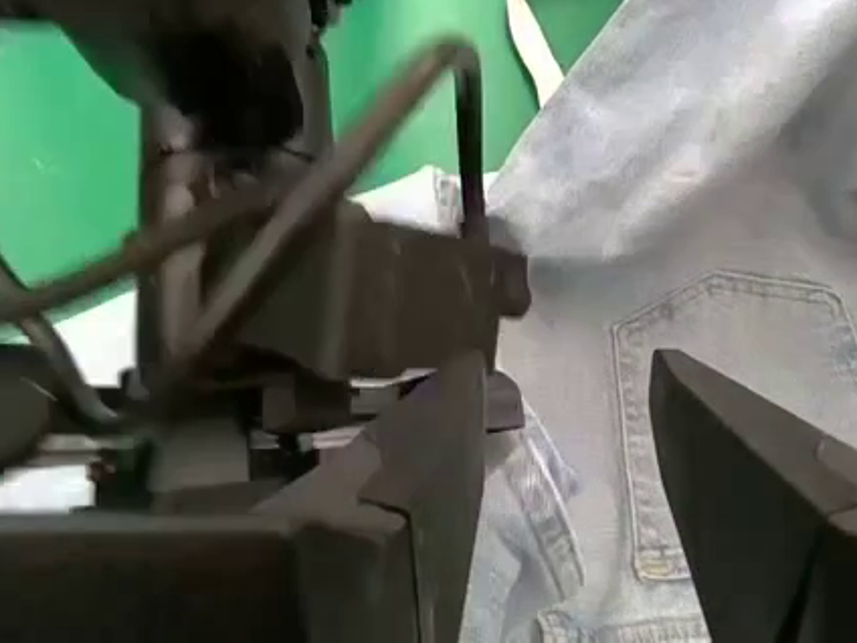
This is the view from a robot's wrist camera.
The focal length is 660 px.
1. If the camera swivels sideways, in which direction, right or left, does the back pocket at column 763, row 326 get centred before it is lost?
Right.
2. Was the camera aimed too far left to have the back pocket at column 763, row 326 centred?
Yes.
